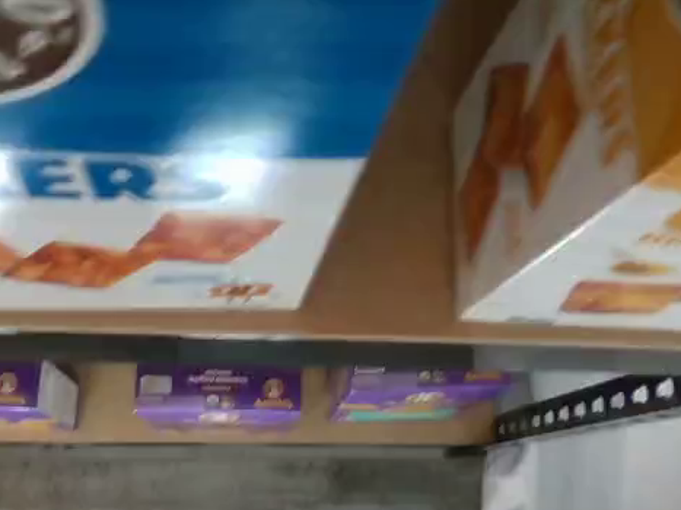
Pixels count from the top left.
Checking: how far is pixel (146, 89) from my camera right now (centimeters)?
It's roughly 13.1 cm from the lens.
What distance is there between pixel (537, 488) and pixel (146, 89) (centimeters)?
~85.5 cm
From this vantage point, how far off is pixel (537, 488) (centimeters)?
Looks like 91.0 cm.
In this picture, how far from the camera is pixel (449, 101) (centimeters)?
Around 31.1 cm.
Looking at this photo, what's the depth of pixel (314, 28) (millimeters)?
Close to 115 mm.
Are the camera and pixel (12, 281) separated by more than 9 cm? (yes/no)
yes
